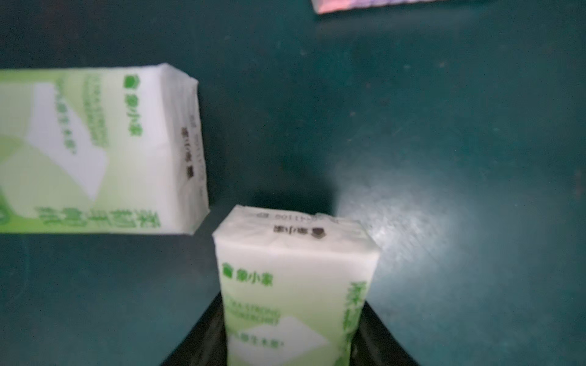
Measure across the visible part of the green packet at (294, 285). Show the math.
True span ~ 4.5 cm
Opposite edges: (220, 285), (370, 285)
Span in the image = 370 - 220 = 150 px
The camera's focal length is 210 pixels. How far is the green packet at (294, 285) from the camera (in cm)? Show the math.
Distance from the camera = focal length * true span / span in the image = 210 * 4.5 / 150 = 6.3 cm
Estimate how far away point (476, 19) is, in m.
0.075
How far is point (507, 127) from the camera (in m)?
0.084
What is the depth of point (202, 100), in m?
0.083
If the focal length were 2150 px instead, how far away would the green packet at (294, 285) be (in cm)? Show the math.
Distance from the camera = focal length * true span / span in the image = 2150 * 4.5 / 150 = 64.5 cm
